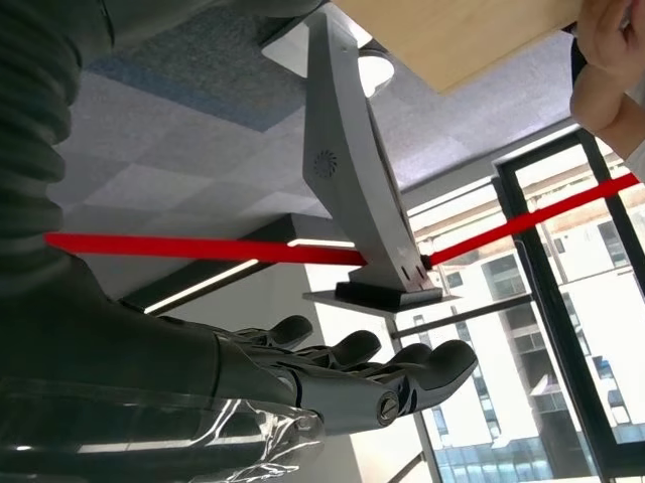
Input: Give me the direct distance from the surface at x=468, y=440 to the surface at x=261, y=296. (Unit: m) Number only.
Output: 2.16
Input: Please tell me whether the surface at x=619, y=213 or the surface at x=468, y=440 is farther from the camera.
Output: surface at x=468, y=440
Input: Does the surface at x=491, y=125 or the surface at x=261, y=296 sit farther from the camera?
Output: surface at x=261, y=296
Input: Range to the surface at x=265, y=283 in m? Number only.
Output: 3.49
